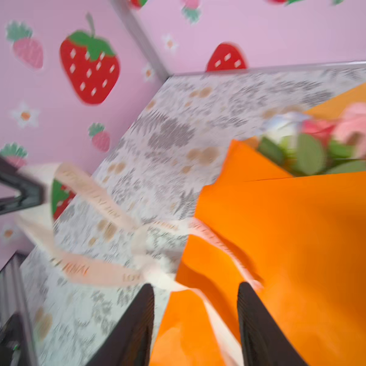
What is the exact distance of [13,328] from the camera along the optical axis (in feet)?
1.507

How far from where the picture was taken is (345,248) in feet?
0.633

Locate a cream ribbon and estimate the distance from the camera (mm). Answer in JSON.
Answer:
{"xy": [96, 196], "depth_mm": 197}

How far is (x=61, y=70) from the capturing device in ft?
1.936

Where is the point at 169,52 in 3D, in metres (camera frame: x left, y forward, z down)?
(0.041, 0.680, -0.407)

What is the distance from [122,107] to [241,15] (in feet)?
1.496

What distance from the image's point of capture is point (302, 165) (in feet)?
0.831

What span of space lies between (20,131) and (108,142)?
23.2 centimetres

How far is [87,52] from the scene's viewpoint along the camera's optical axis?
0.617m

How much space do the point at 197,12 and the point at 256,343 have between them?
2.055 feet

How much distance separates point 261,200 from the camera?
262mm

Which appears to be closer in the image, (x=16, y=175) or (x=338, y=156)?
(x=16, y=175)

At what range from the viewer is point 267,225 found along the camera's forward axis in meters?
0.246

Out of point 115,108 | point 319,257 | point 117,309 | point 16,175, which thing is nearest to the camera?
point 16,175

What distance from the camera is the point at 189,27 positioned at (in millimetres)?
552

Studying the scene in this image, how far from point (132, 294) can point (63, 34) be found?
2.090 ft

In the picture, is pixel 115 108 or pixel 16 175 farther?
pixel 115 108

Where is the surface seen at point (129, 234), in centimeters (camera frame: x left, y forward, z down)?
(10.6, 42.8, 9.8)
